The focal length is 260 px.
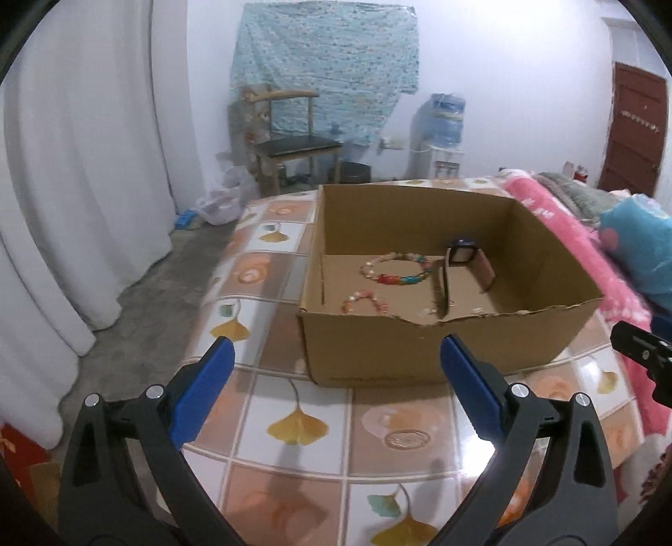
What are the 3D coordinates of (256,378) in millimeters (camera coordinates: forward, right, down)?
(231, -81, 111)

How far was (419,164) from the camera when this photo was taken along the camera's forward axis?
175.6 cm

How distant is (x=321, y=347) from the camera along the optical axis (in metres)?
0.18

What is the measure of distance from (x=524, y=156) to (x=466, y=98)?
0.72 meters

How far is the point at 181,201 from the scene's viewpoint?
1.43m

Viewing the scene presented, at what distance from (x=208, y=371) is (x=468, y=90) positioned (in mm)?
2107

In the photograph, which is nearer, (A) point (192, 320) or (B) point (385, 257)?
(B) point (385, 257)

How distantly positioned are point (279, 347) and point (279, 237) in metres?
0.22

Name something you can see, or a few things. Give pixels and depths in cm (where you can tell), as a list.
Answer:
- open cardboard box (392, 350): 17.5 cm
- water dispenser (441, 139)
- small pink bead bracelet (366, 303)
- multicoloured bead bracelet (397, 273)
- chair (290, 147): 120.0 cm
- pink-strapped watch (462, 254): 35.1 cm

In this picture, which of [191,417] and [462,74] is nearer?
[191,417]

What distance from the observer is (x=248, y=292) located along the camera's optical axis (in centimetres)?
32.5

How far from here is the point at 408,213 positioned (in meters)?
0.34

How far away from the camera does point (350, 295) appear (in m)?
0.32

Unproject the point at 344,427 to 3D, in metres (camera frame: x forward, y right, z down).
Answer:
(0.194, 0.005, 0.140)

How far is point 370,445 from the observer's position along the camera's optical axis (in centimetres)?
18.0

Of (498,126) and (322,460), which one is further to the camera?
(498,126)

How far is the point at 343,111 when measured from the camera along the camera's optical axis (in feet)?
5.20

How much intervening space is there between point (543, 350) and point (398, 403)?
0.540 ft
